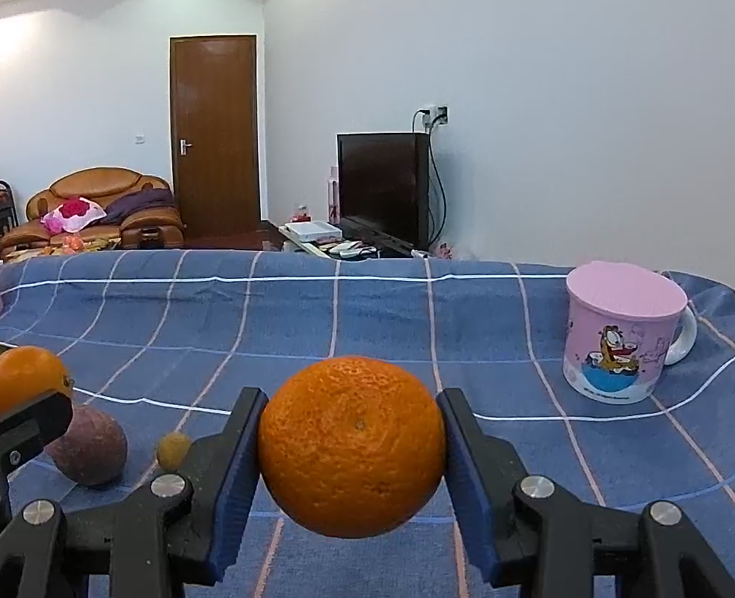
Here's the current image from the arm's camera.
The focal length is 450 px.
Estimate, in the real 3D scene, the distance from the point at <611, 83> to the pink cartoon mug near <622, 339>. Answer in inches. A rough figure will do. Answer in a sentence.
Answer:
Measured point to point, the point at <611, 83> and the pink cartoon mug near <622, 339> are 38 inches apart.
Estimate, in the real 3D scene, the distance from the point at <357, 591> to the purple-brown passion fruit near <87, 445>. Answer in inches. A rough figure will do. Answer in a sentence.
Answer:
Measured point to point, the point at <357, 591> and the purple-brown passion fruit near <87, 445> are 6 inches apart.
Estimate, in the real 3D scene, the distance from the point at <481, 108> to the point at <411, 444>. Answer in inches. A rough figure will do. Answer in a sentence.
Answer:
Measured point to point, the point at <481, 108> and the point at <411, 444> are 61 inches apart.
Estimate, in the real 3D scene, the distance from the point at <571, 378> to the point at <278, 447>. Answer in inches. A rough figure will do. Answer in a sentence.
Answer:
Measured point to point, the point at <571, 378> and the point at <278, 447> are 12 inches apart.
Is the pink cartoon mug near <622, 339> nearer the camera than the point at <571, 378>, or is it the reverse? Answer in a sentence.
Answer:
From the camera's viewpoint, the closer of the pink cartoon mug near <622, 339> and the point at <571, 378> is the pink cartoon mug near <622, 339>.
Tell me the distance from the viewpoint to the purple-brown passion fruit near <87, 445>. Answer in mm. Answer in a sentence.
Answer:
The depth of the purple-brown passion fruit near <87, 445> is 200 millimetres.
